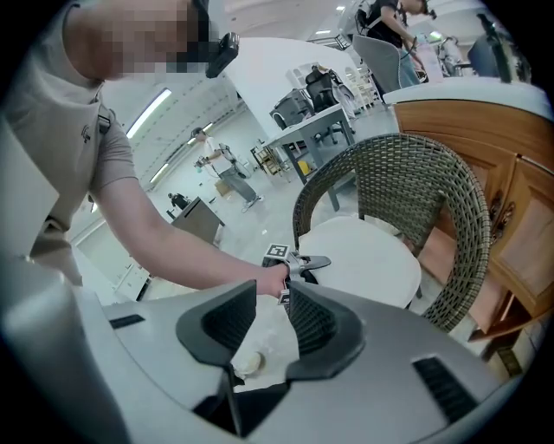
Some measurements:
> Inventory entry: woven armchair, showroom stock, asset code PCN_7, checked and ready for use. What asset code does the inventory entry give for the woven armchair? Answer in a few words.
Asset code PCN_7
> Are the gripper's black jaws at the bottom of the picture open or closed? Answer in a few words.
They are open.
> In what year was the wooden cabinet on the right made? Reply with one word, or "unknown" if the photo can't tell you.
Unknown
> If you stretched a string from the cushion at (369, 257) straight to the spot at (280, 186), how long would it be? Roughly is fine.
7 ft.
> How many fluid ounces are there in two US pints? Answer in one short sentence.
Two US pints equal 32 US fluid ounces.
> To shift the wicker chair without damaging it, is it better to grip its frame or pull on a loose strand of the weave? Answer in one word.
Frame
